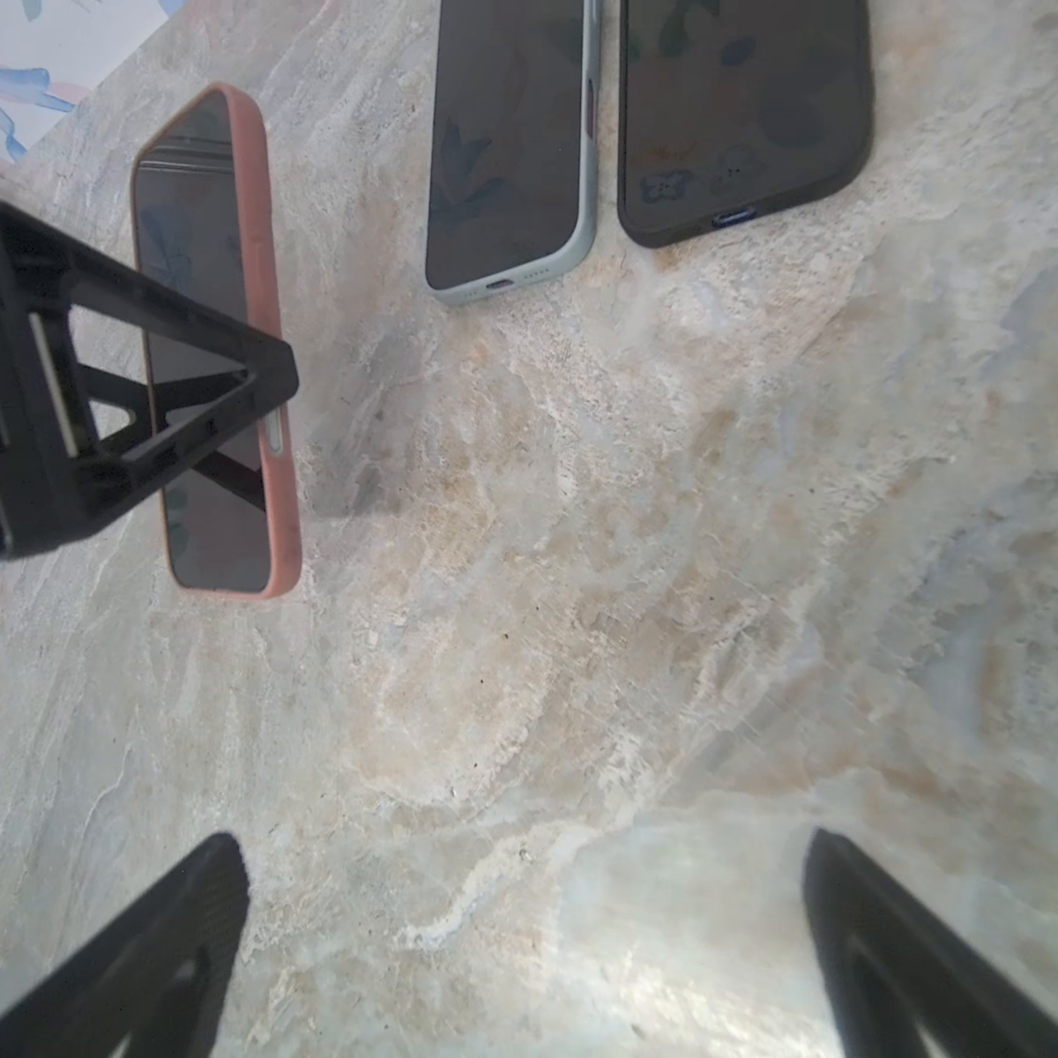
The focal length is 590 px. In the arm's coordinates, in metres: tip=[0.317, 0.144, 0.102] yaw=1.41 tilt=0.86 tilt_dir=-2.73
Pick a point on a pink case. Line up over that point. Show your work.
Pink case: pixel (259, 265)
Spot straight below the gripper: (687, 779)
Gap right in the image ≈ -0.097 m
Gap up in the image ≈ 0.143 m
Image right, in the arm's axes = (cos(yaw), sin(yaw)) = (cos(1.41), sin(1.41)) = (0.160, 0.987)
Image up, in the arm's axes = (-sin(yaw), cos(yaw)) = (-0.987, 0.160)
Move = gap right × image right + gap up × image up = -0.097 × (0.160, 0.987) + 0.143 × (-0.987, 0.160) = (-0.157, -0.073) m
Goal = tip + move = (0.317, 0.144) + (-0.157, -0.073) = (0.160, 0.071) m
Length of the move = √((-0.157)² + (-0.073)²) = 0.173 m
Lined up already (within 0.02 m)? 0.173 ≥ 0.02, so no
